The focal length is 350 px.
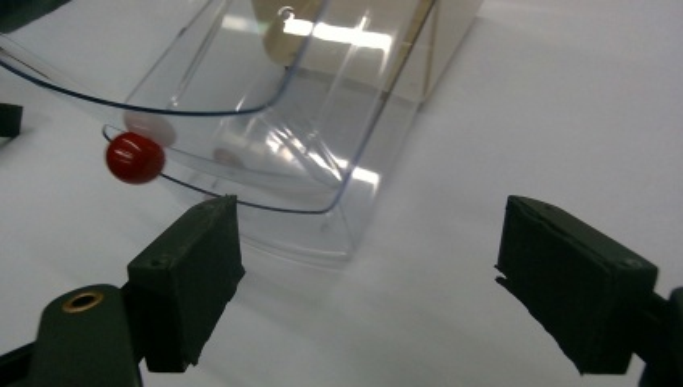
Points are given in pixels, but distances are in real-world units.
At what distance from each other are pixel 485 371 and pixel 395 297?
0.156 ft

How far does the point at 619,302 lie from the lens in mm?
63

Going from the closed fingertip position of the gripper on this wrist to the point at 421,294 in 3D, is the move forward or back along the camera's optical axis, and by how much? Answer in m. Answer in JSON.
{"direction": "forward", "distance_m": 0.054}

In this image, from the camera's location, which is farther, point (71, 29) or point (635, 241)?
point (71, 29)

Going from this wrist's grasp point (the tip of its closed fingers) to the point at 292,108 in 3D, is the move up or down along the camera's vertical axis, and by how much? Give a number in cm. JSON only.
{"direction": "up", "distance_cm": 6.8}

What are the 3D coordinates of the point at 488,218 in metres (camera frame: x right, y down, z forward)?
(0.079, 0.014, 0.187)

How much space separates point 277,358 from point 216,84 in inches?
8.55

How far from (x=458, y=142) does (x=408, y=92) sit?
0.06 meters

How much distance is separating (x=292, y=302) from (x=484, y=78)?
0.21 metres

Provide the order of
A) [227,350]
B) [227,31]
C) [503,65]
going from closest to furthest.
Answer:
1. [227,350]
2. [503,65]
3. [227,31]

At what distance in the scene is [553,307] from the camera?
76mm

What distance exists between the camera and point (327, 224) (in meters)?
0.19

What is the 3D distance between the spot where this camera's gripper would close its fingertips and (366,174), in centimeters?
10.2

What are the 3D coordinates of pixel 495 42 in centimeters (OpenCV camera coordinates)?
(12.5, -12.1, 28.1)

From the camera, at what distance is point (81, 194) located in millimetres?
226

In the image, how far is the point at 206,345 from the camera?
0.16m

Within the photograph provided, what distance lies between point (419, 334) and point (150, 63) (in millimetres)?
313

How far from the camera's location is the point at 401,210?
7.67 inches

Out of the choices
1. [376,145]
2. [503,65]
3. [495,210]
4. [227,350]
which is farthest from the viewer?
[503,65]

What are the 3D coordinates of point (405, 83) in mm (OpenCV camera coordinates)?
(46, -80, 253)

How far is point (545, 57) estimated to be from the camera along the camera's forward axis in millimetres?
264

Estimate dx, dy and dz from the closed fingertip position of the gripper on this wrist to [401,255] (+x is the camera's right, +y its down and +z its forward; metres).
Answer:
(0.022, 0.025, 0.067)

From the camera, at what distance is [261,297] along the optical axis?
17.3cm

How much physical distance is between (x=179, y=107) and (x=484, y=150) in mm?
223

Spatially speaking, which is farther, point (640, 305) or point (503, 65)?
point (503, 65)

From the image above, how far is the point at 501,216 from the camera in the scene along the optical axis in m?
0.19

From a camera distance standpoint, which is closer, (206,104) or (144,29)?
(206,104)
